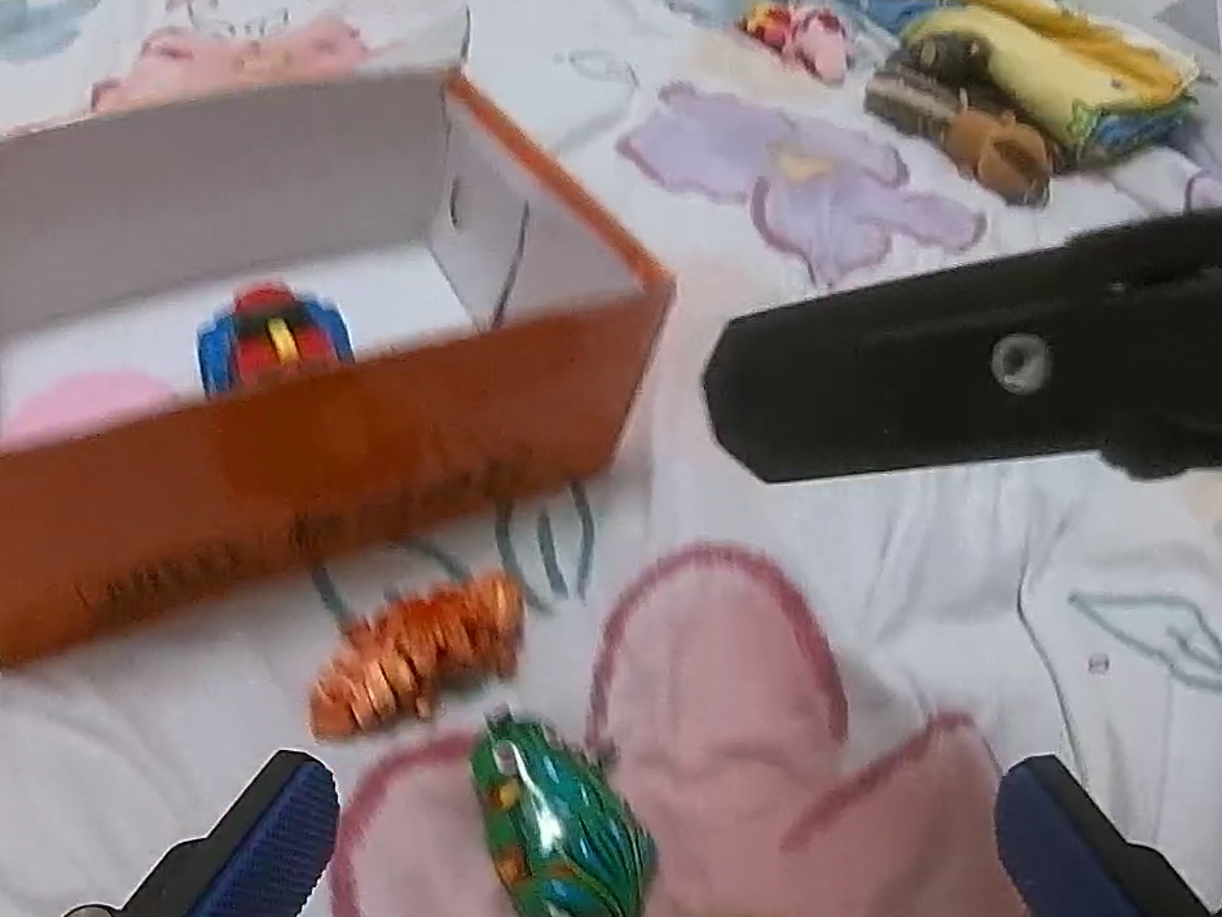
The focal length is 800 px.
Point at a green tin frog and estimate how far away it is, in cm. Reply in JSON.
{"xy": [558, 841], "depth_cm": 19.2}
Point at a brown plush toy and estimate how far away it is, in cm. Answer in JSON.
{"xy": [979, 122], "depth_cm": 59.6}
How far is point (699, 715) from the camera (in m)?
0.246
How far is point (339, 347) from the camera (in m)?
0.259
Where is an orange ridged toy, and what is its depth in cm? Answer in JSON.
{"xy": [422, 653], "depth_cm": 20.8}
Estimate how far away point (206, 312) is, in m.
0.291
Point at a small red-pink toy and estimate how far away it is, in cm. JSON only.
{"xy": [798, 31], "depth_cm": 66.4}
